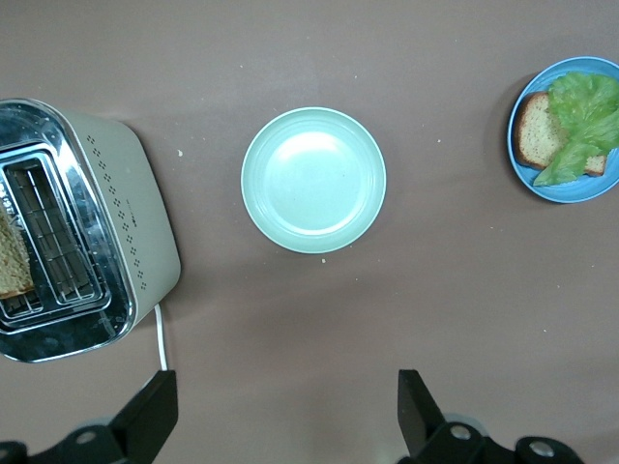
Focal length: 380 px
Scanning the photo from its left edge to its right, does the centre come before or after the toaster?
After
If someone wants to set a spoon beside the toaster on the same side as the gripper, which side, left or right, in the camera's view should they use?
Right
